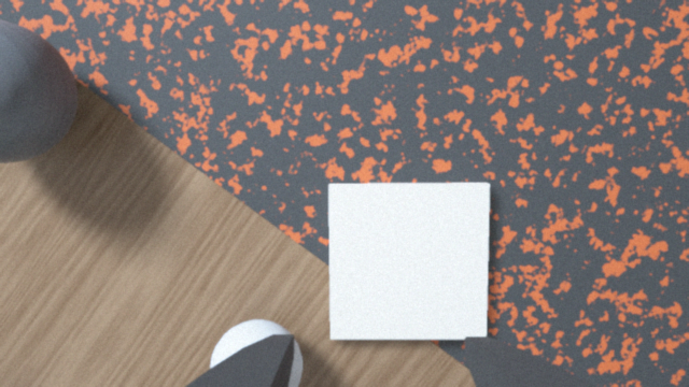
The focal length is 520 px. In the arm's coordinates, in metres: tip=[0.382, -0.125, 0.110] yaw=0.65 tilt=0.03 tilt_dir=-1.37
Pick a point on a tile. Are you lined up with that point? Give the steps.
Tile: pixel (408, 260)
Spot straight below the gripper: (371, 278)
Gap right in the picture ≈ 0.017 m
Gap up in the picture ≈ 0.009 m
Picture right, in the arm's axes = (cos(yaw), sin(yaw)) = (cos(0.65), sin(0.65)) = (0.796, 0.605)
Picture up, in the arm's axes = (-sin(yaw), cos(yaw)) = (-0.605, 0.796)
Move = gap right * picture right + gap up * picture up = 0.017 * (0.796, 0.605) + 0.009 * (-0.605, 0.796) = (0.008, 0.017) m
New position = tip + move = (0.382, -0.125) + (0.008, 0.017) = (0.390, -0.108) m
Distance to move = sqrt(0.008^2 + 0.017^2) = 0.019 m
Lined up (within 0.02 m)? 0.019 < 0.02, so yes
